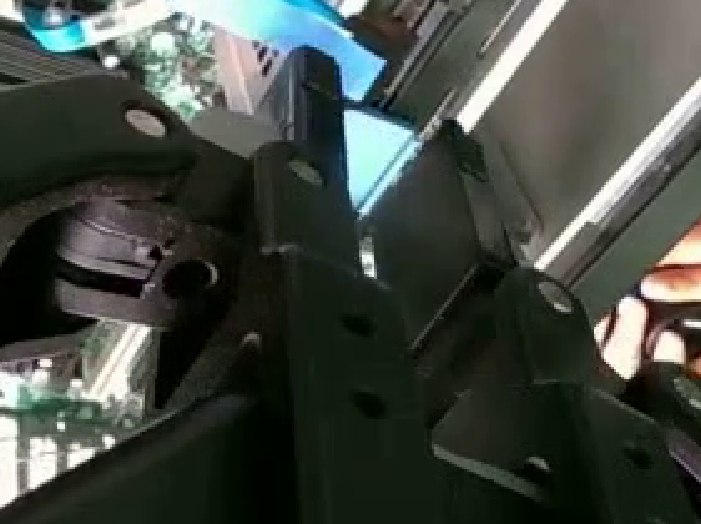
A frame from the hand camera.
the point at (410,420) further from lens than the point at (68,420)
nope
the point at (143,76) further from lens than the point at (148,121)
yep
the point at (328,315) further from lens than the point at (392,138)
nope
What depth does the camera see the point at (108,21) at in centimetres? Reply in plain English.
I'd say 29.1 centimeters.
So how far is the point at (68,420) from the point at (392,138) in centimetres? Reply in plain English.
That's roughly 33.0 centimeters.
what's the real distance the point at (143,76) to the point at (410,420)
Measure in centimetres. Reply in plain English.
Roughly 30.2 centimeters.
